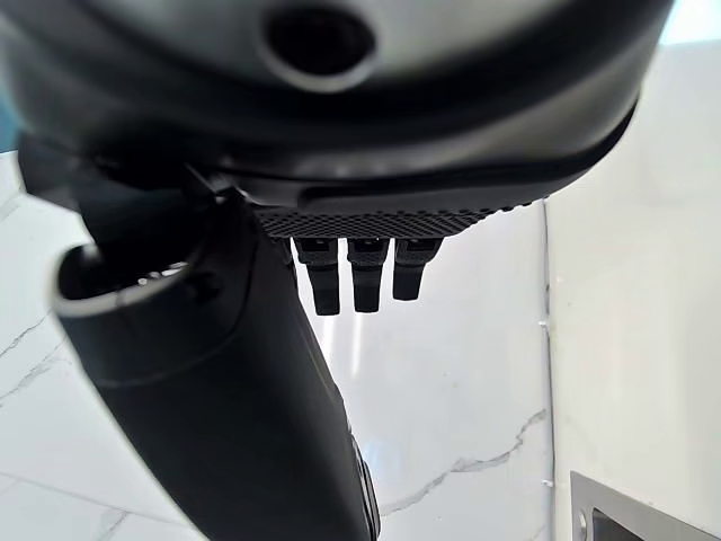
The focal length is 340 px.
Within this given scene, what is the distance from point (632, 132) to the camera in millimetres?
352

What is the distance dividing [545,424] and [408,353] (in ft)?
0.63

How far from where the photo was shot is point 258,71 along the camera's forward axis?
0.148 ft

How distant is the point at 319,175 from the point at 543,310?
0.50m

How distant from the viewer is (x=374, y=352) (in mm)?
465

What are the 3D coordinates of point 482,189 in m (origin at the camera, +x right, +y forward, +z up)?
(0.023, 0.065, 0.018)

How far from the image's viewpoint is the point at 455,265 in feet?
1.62

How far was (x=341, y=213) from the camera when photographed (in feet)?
0.23

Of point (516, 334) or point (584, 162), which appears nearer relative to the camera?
point (584, 162)

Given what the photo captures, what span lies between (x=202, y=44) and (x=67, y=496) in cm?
60.7

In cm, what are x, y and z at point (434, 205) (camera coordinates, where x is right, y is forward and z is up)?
(1.5, 6.9, 1.6)

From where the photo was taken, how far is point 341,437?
0.08 metres

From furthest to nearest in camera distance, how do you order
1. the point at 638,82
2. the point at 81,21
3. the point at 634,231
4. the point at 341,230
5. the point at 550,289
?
the point at 550,289 → the point at 634,231 → the point at 341,230 → the point at 638,82 → the point at 81,21

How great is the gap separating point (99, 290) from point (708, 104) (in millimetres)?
375

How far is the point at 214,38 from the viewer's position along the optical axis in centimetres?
4.2

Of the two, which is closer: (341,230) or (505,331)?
(341,230)

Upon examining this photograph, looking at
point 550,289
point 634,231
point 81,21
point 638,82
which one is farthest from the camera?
point 550,289

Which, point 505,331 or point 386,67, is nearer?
point 386,67

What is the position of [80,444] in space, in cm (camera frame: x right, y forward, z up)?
(-37.3, 45.2, -21.5)

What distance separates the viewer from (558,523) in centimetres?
39.8

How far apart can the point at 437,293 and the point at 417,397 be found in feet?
0.47

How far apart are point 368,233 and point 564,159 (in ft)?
0.16

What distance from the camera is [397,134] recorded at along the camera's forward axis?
0.173ft
